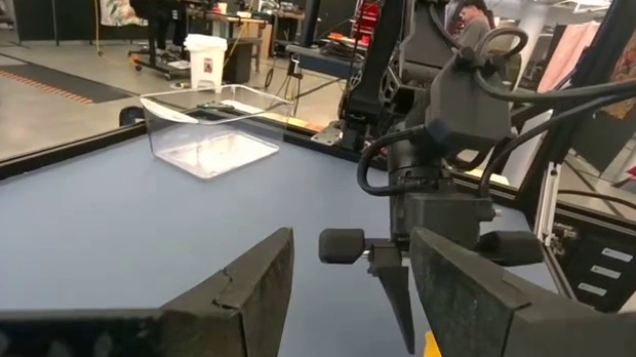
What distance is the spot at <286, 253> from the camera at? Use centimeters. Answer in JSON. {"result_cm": 9.0}
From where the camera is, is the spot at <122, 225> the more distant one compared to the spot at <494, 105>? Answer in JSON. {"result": true}
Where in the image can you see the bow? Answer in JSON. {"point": null}
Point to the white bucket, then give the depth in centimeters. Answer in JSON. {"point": [205, 58], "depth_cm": 383.4}
